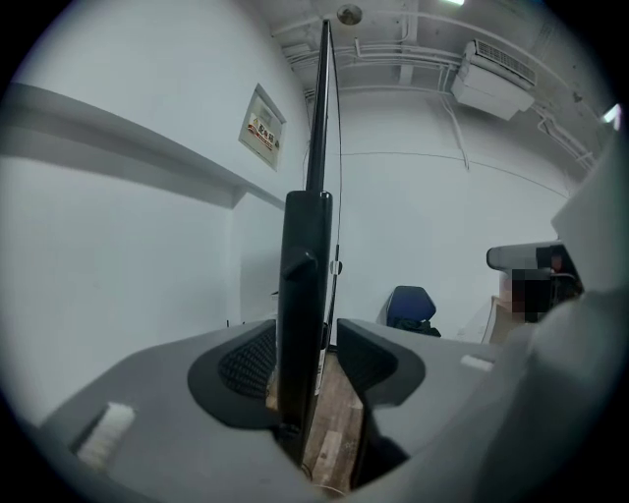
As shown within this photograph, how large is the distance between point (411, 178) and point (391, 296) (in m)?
1.173

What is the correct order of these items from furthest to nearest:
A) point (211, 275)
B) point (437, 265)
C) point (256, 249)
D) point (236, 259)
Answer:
point (437, 265) → point (256, 249) → point (236, 259) → point (211, 275)

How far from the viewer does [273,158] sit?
42.29 inches

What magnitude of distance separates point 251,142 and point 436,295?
203.1 centimetres

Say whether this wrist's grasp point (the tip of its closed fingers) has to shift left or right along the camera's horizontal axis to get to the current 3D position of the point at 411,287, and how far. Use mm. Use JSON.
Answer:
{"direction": "right", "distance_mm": 925}

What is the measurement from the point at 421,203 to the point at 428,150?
2.091ft

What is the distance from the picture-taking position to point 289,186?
4.403 feet

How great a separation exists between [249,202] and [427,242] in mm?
1567

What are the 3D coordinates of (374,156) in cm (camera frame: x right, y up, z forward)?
(65.8, 98.0, 135.0)

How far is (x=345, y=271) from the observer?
1.449 metres

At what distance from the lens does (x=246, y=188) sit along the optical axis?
0.889m

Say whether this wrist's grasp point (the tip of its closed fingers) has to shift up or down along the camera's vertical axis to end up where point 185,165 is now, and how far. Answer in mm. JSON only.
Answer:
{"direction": "up", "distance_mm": 463}

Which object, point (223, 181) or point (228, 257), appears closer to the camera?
point (223, 181)

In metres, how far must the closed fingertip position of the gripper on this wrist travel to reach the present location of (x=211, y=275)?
0.903

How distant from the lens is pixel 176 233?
0.557m

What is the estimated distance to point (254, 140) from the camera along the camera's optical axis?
83.3 cm

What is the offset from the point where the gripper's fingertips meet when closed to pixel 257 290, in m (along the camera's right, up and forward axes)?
(-0.419, -0.257, 0.948)

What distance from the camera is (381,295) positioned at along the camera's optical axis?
134.4 cm

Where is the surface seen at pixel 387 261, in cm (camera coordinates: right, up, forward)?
(72.1, -12.1, 133.0)

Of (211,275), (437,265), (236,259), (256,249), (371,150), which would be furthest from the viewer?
(371,150)

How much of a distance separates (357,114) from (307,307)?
216.5cm

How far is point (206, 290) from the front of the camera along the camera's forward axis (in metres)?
0.736

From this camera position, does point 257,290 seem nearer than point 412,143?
Yes

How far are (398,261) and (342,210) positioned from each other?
0.746m

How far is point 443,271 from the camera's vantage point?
3.807ft

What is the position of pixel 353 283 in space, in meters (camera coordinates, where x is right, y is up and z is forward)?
(0.406, -0.341, 1.426)

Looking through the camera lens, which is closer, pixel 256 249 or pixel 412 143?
pixel 256 249
